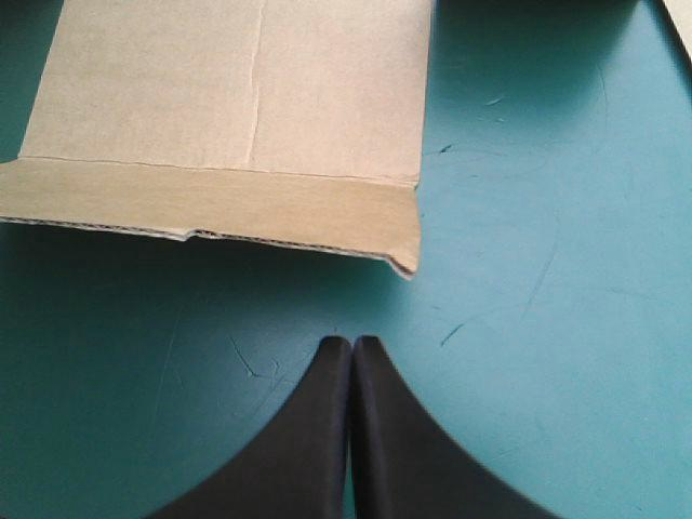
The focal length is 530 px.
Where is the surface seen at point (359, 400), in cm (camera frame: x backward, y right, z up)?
(-9.4, 0.3, -2.9)

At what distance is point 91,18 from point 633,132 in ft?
0.802

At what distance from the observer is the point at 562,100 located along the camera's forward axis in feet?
0.748

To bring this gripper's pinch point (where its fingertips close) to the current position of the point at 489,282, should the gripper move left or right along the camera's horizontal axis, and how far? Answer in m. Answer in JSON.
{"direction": "right", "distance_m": 0.054}

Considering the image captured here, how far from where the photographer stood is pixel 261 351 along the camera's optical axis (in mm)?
203

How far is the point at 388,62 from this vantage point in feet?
0.777

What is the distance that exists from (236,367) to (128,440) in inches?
1.79

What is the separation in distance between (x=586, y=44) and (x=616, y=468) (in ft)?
0.561

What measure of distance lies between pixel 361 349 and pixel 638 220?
155 millimetres

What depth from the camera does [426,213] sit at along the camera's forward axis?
0.711ft

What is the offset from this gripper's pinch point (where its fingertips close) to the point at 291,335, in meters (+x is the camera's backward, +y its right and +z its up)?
(-0.082, -0.022, -0.007)

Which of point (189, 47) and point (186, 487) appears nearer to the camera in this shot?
point (186, 487)

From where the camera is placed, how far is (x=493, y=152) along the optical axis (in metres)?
0.223

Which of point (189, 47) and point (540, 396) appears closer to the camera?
point (540, 396)

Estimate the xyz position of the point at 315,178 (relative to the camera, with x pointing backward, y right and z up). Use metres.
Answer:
(-0.221, -0.012, 0.023)

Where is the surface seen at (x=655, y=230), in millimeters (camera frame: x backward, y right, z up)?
(-210, 121, 1)

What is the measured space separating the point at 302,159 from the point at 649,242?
0.464 feet

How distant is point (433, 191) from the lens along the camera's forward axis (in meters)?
0.219

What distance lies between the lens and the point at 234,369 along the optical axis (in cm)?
20.1

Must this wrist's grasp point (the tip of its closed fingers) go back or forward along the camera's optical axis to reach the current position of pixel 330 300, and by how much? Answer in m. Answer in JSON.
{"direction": "forward", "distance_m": 0.085}

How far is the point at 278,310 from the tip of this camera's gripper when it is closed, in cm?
8.9

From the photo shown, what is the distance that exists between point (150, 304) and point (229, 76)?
0.343 ft

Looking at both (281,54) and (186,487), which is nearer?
(186,487)

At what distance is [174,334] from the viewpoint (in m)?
0.207

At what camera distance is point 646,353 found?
197mm
